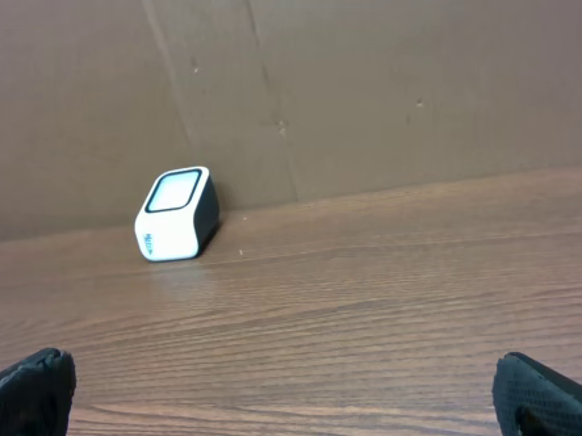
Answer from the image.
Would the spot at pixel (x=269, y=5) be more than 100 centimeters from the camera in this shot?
no

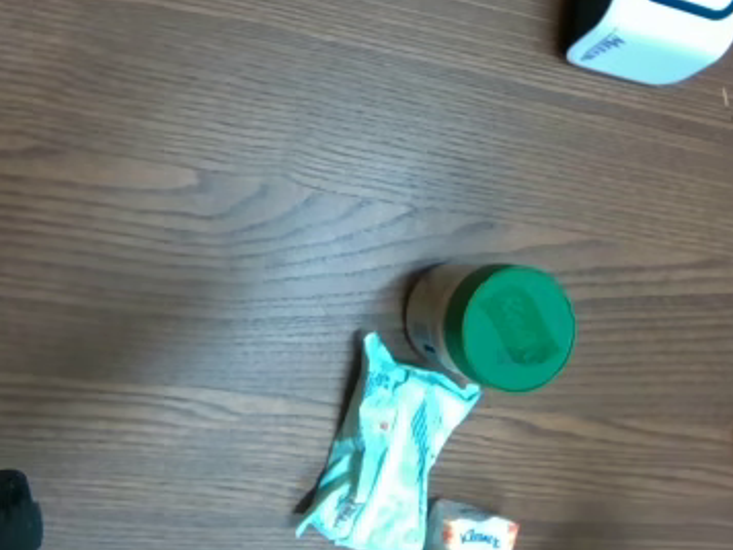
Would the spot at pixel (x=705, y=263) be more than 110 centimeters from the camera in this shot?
no

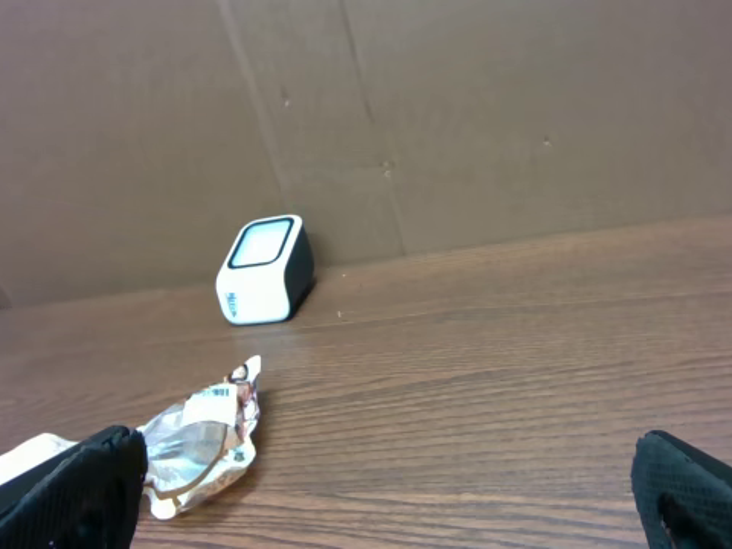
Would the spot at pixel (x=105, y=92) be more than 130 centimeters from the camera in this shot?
no

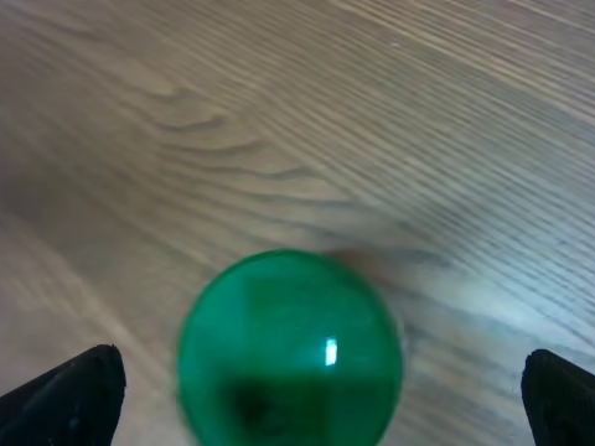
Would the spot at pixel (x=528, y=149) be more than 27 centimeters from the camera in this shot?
no

